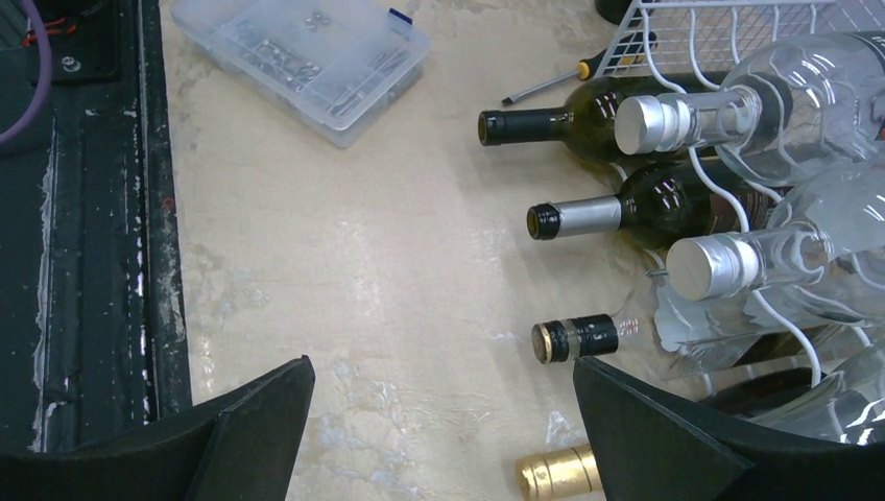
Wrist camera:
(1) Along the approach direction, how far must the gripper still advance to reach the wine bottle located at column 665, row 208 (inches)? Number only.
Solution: 8
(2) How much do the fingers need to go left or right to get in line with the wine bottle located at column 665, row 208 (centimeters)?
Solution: right by 17
